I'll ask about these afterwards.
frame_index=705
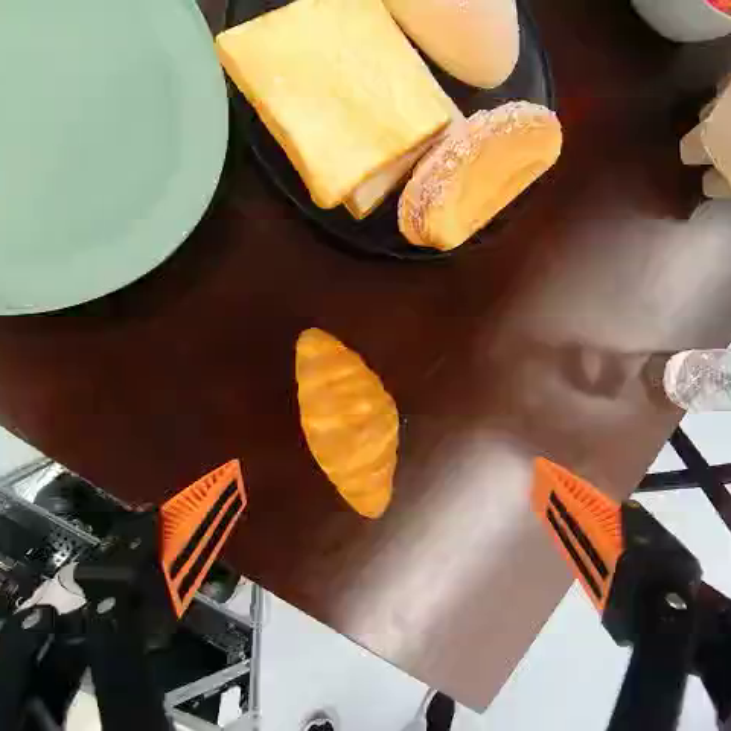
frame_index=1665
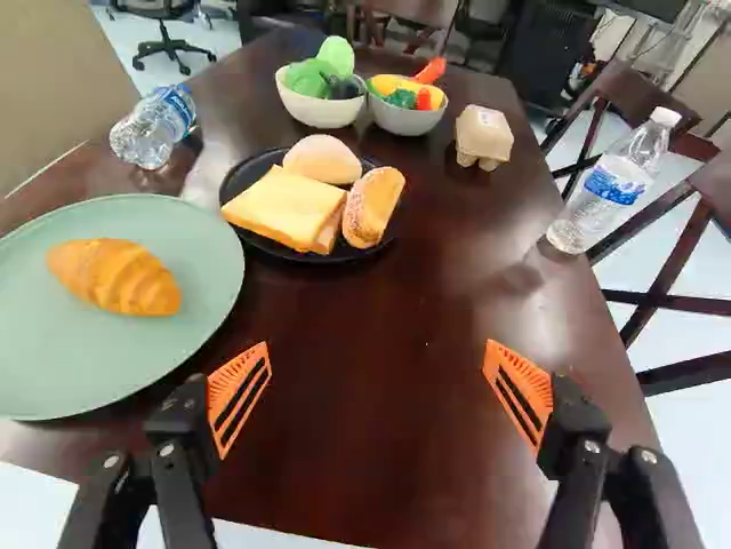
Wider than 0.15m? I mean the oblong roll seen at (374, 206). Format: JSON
{"estimate": false}
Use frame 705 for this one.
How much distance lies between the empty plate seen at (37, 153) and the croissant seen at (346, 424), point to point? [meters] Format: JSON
{"estimate_m": 0.249}
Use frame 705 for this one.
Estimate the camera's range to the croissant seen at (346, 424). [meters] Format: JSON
{"estimate_m": 0.240}
